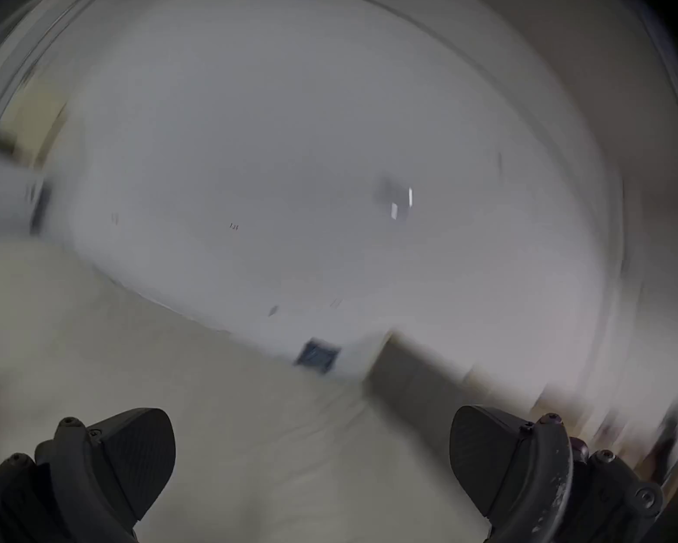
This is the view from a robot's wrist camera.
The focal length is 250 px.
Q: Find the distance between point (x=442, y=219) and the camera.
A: 1.39 m
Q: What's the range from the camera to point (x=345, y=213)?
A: 1.22 m
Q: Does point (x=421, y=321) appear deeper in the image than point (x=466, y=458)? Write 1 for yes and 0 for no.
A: 1
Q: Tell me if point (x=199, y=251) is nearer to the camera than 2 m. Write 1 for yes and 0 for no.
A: 1
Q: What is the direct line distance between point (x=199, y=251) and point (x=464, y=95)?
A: 2.09 m
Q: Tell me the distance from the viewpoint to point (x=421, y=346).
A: 1.40 m
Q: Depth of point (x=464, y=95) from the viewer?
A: 1.43 m
